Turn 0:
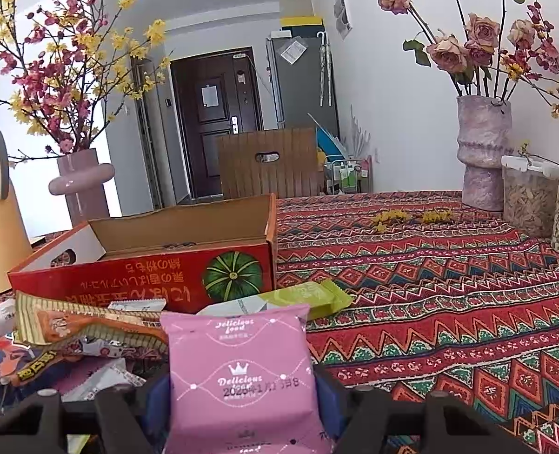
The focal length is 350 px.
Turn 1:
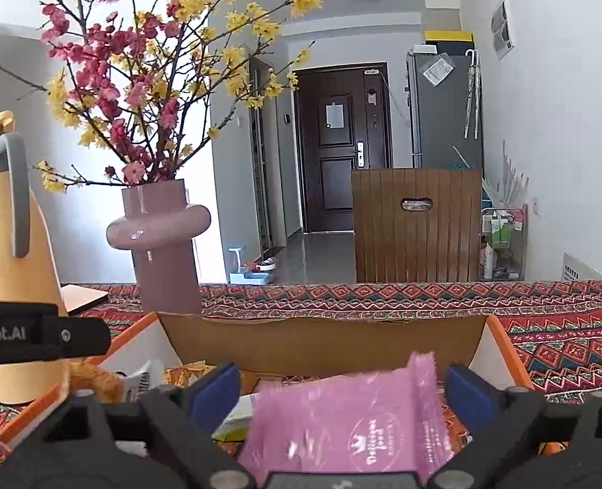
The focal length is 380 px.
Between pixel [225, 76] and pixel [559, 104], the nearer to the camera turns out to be pixel [225, 76].
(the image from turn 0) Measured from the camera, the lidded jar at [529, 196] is 48 cm away.
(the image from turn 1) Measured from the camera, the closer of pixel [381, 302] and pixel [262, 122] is pixel [381, 302].
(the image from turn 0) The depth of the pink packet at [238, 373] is 12 cm.
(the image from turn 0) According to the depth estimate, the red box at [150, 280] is 33 cm from the camera.
